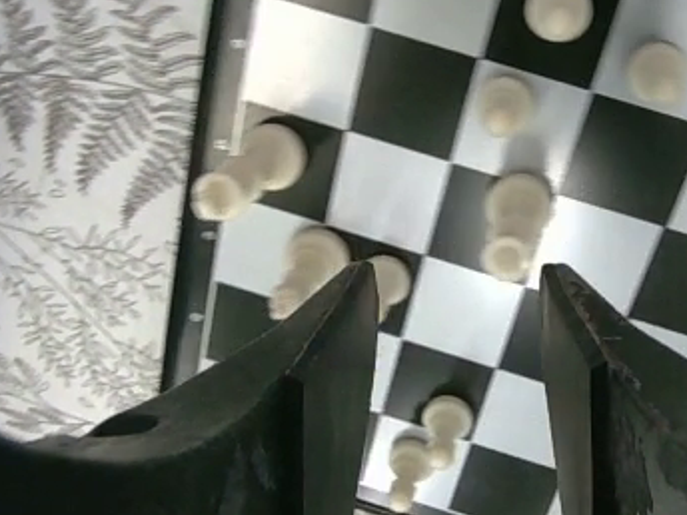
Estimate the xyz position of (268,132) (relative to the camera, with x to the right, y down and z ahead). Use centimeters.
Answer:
(-2.1, -3.6, 22.9)

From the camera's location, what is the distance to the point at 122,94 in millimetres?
262

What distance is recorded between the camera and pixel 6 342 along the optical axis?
0.324 m

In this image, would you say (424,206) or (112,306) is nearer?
(424,206)

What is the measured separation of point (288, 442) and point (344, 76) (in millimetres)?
153

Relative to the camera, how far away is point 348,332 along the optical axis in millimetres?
119

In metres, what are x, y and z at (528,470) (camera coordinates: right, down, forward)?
(0.062, 0.072, 0.264)

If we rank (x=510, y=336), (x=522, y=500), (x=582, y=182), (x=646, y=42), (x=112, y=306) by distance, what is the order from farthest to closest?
(x=112, y=306) > (x=522, y=500) > (x=510, y=336) > (x=582, y=182) > (x=646, y=42)

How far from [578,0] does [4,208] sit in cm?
21.3

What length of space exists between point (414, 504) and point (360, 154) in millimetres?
131

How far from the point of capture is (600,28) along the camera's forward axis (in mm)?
193

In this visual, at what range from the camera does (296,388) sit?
9.1 cm

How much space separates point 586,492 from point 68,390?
26.9cm

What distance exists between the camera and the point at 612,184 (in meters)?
0.211

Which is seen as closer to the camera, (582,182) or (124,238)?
(582,182)

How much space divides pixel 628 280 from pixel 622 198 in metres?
0.026

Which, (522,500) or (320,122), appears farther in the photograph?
(522,500)

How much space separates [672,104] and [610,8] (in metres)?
0.031

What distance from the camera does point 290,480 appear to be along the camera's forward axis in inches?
3.33

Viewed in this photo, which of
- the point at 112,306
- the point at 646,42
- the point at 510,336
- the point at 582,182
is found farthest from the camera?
the point at 112,306

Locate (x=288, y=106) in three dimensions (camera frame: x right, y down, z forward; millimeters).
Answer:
(-16, -44, 229)

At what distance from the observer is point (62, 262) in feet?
0.981

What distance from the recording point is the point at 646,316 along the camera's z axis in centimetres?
22.6
